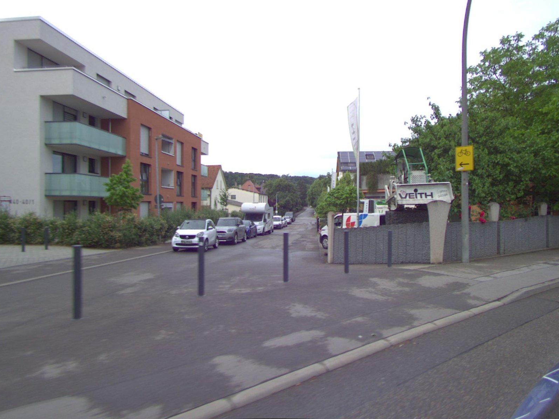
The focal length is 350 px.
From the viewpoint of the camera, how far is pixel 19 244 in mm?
16703

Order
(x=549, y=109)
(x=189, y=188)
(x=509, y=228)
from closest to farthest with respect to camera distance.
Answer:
1. (x=509, y=228)
2. (x=549, y=109)
3. (x=189, y=188)

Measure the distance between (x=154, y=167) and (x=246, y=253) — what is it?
16.3 metres

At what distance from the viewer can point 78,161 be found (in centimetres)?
2278

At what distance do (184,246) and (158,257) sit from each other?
2.54 m

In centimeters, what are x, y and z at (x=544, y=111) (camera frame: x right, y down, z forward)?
(1244, -443, 1635)

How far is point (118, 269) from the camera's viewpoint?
1022cm

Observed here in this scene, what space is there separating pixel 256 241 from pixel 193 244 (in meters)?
6.93

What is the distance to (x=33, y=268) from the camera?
10.1 meters

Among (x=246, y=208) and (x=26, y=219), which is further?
(x=246, y=208)

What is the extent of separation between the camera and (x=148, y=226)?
17852mm

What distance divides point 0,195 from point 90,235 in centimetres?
835

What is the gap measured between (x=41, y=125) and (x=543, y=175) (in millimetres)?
25933

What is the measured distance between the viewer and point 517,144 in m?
15.0

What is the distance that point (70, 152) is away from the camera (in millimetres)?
21848

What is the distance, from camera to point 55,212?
2100cm

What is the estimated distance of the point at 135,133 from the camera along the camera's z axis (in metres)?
25.3

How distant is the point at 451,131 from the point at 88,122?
22.9m

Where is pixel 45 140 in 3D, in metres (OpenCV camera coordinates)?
(-13.50, -3.82, 19.79)

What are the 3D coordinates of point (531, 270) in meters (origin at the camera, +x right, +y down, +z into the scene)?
(5.65, 1.32, 7.86)

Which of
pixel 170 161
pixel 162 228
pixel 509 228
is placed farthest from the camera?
pixel 170 161

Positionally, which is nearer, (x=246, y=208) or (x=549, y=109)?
(x=549, y=109)
